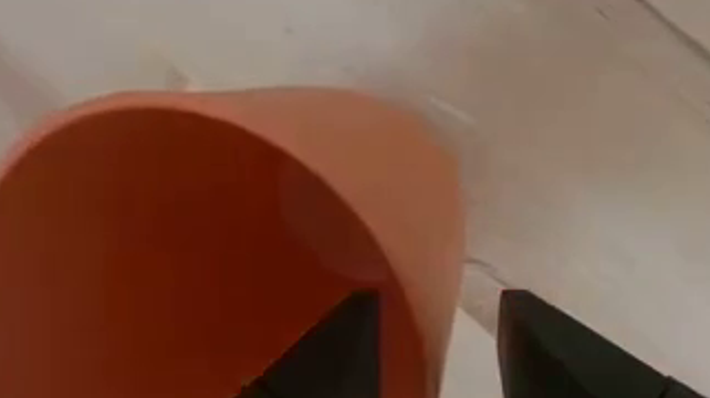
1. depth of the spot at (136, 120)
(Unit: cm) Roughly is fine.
11 centimetres
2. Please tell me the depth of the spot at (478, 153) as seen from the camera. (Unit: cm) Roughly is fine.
19 centimetres
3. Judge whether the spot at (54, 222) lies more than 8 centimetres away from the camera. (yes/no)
yes
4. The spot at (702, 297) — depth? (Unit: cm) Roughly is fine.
18 centimetres
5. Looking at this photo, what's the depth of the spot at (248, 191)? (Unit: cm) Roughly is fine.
19 centimetres
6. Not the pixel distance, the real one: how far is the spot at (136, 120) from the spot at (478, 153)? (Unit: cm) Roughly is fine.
10 centimetres
